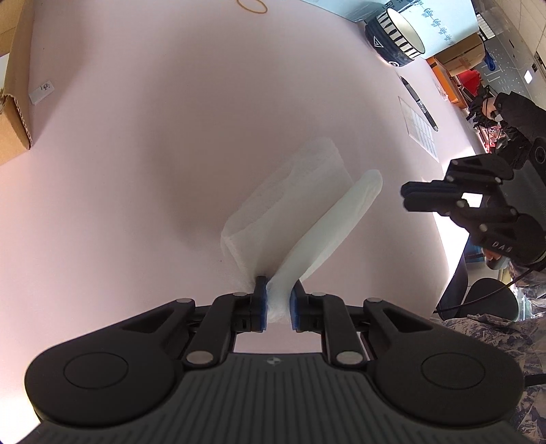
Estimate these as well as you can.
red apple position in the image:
Red apple not visible
pixel (x=165, y=29) observed depth:
6.3in
3D distance between the pink table at (x=154, y=137) and pixel (x=275, y=24):
8.7in
distance from camera to pixel (x=417, y=264):
11.0in
